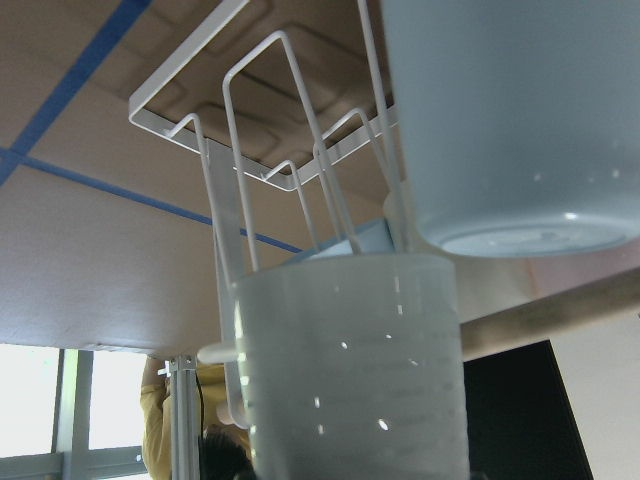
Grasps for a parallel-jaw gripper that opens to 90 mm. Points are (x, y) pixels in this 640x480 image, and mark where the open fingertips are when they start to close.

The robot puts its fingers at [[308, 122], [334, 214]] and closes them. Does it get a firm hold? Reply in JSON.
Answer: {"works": true}

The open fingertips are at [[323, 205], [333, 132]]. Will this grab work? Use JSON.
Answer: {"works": true}

